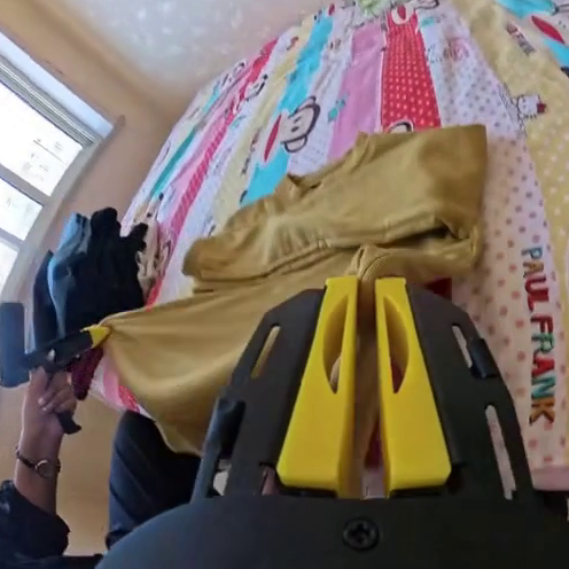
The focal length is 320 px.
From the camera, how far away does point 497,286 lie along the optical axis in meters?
0.288

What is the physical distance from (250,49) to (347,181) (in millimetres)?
1624

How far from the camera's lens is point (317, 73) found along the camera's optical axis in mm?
888

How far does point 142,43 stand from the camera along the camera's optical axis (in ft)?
5.411

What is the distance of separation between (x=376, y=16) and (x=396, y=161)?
0.911 m

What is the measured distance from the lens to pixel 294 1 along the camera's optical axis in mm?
1285

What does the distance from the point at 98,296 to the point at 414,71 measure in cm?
97.6

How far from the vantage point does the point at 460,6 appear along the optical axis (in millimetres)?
596

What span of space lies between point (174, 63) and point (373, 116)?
1.829m

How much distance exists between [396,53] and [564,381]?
82.1 cm

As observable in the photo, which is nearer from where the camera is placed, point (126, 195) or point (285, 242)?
point (285, 242)

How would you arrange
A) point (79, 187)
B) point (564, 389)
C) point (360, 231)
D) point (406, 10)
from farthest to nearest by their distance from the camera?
1. point (79, 187)
2. point (406, 10)
3. point (360, 231)
4. point (564, 389)

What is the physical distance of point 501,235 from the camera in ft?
1.023

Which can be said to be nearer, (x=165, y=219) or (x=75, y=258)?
(x=75, y=258)

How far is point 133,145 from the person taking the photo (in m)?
1.998

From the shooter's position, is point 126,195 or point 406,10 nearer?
point 406,10

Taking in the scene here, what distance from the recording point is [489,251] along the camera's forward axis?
0.313 m

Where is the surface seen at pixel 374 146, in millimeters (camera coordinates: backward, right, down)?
(-493, 143, -232)

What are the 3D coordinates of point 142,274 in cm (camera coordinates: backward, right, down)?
(-92.0, -42.0, -2.8)

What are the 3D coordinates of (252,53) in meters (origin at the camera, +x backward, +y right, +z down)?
(-1.577, -0.241, -1.299)

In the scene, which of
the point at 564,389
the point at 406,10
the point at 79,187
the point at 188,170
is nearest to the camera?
the point at 564,389

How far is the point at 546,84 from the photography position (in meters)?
0.337

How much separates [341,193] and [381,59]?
1.633 feet
